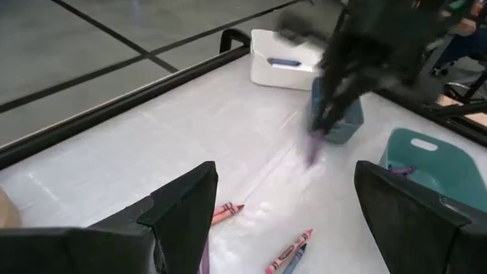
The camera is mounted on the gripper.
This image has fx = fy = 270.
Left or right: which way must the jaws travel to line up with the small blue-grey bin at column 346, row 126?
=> Right.
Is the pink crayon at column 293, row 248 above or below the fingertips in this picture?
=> Below.
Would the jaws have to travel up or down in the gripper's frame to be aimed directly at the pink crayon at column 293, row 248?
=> Down.
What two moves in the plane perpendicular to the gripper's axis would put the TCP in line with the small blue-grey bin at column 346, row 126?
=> Right 152 millimetres / down 119 millimetres.
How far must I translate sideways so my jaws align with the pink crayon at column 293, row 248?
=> Right 33 millimetres.
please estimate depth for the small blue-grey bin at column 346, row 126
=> 515 millimetres.
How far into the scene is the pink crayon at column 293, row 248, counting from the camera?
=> 364 millimetres.
